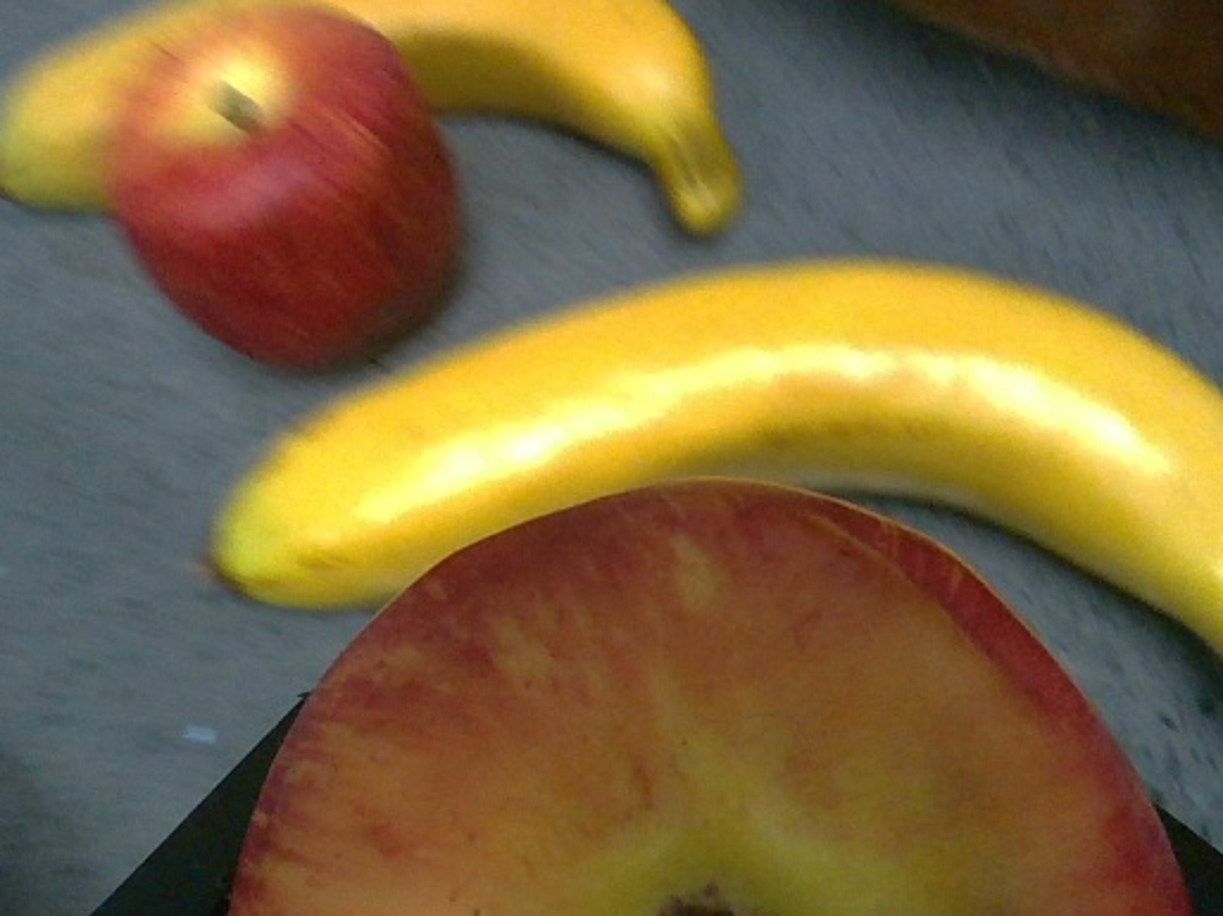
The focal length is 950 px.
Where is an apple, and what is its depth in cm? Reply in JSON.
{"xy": [700, 767], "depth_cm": 6.1}
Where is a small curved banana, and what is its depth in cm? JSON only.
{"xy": [979, 393], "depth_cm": 15.9}
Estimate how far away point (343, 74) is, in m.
0.17
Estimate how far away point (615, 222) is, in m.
0.23
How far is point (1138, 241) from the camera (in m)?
0.21
